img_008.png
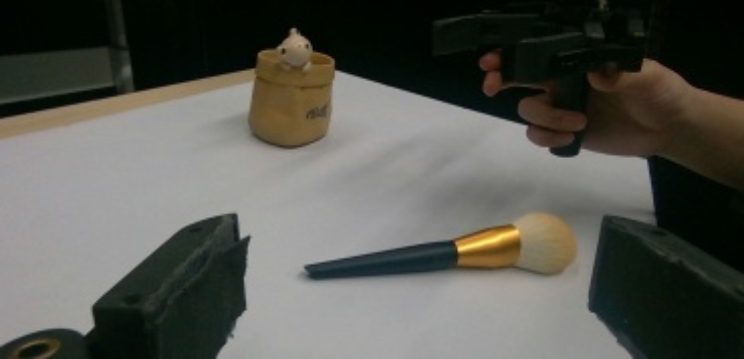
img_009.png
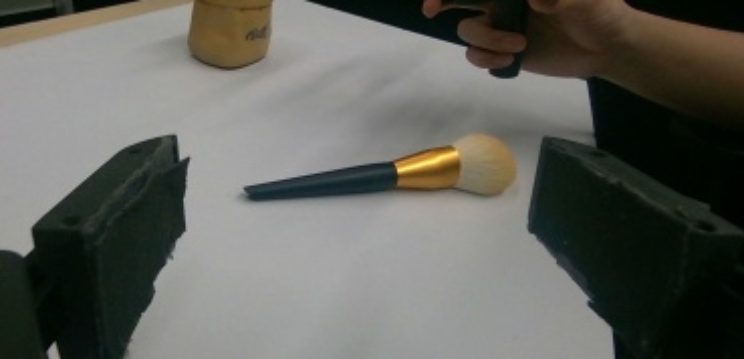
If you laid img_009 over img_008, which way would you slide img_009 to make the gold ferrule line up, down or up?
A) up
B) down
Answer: B) down
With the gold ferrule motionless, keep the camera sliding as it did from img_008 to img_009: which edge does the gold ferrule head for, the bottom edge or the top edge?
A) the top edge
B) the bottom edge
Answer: A) the top edge
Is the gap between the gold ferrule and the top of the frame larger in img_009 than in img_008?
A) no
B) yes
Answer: A) no
